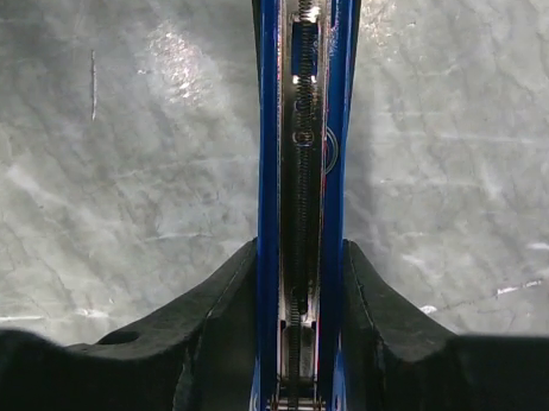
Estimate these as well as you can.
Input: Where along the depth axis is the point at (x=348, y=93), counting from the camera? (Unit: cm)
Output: 12.0 cm.
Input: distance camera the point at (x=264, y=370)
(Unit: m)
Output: 0.136 m.
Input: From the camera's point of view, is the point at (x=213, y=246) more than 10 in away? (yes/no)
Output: No.
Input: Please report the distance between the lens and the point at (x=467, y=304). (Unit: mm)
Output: 156 mm.
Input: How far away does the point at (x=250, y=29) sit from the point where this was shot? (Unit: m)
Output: 0.142 m.
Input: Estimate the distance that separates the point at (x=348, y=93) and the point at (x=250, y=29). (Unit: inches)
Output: 1.7 in.
